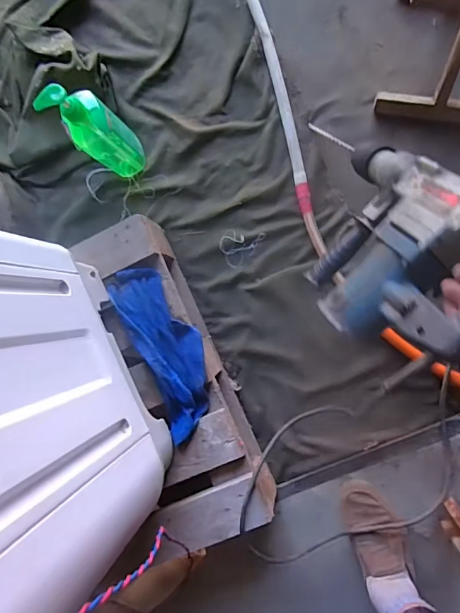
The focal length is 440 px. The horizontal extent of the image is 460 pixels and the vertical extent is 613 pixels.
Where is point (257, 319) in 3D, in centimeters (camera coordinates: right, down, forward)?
(5.4, 2.5, 84.3)

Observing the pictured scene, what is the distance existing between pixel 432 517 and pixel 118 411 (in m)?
0.60

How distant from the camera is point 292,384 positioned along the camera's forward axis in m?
0.83

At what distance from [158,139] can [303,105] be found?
0.947 feet

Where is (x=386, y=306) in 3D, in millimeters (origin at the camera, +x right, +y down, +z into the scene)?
(180, 0, 499)

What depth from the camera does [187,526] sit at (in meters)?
0.73

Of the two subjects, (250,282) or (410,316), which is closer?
(410,316)

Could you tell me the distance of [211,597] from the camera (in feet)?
2.91

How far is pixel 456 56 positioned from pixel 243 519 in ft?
2.69

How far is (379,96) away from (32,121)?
67.8 centimetres

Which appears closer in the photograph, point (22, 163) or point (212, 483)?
point (212, 483)

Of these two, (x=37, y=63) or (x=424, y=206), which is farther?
(x=37, y=63)

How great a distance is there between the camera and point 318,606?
0.93 metres

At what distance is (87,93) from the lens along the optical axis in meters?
0.71

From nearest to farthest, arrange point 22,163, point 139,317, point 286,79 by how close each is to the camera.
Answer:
point 139,317
point 286,79
point 22,163

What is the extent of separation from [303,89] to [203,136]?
20.7cm

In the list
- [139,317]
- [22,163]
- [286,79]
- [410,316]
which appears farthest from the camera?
[22,163]

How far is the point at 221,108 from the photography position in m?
0.84

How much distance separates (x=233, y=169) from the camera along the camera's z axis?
2.779 ft

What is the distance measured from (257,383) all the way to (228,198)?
14.33 inches

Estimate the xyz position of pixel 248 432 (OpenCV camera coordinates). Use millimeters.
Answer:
(36, 244, 847)

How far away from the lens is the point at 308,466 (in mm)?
842

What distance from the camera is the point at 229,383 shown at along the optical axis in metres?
0.85
